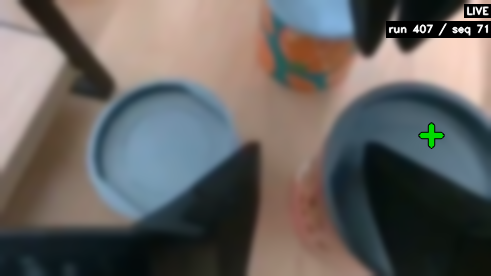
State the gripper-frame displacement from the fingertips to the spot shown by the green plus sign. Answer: 4 centimetres to the right, 1 centimetre up, 1 centimetre forward
